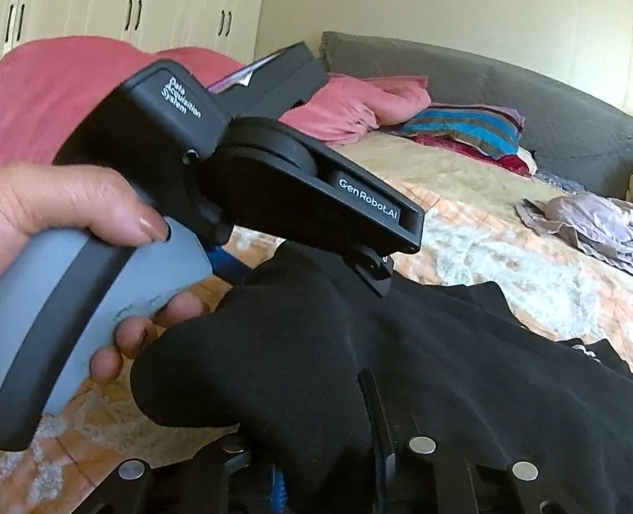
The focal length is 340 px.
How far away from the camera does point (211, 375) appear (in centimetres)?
8.1

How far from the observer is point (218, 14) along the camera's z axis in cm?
202.3

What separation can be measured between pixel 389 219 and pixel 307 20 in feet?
8.99

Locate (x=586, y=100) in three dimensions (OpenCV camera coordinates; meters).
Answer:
(1.536, -0.976, 1.362)

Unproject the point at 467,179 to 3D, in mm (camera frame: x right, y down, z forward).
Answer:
(425, -231, 891)

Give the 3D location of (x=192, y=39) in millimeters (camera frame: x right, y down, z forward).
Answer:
(-886, -1586, 1971)

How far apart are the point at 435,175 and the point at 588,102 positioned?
153.1 cm

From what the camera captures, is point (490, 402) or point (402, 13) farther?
point (402, 13)

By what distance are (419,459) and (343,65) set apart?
2.34 metres

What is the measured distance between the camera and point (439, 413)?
5.33 inches

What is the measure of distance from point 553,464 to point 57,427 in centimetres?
24.8

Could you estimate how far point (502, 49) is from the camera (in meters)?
1.62

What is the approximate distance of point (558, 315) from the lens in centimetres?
29.0

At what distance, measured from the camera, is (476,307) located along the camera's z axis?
0.755 feet

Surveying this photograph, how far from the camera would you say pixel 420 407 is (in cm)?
13.8

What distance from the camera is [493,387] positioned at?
0.522 ft

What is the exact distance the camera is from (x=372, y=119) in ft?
4.75

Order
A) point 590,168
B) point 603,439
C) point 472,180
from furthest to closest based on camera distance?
1. point 590,168
2. point 472,180
3. point 603,439

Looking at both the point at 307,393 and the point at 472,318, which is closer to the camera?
the point at 307,393

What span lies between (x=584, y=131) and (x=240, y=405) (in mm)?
2117

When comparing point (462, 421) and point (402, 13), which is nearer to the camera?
point (462, 421)

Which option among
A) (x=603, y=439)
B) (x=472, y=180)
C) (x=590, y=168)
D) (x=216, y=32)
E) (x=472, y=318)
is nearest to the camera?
(x=603, y=439)

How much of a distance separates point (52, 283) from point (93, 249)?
0.060 feet
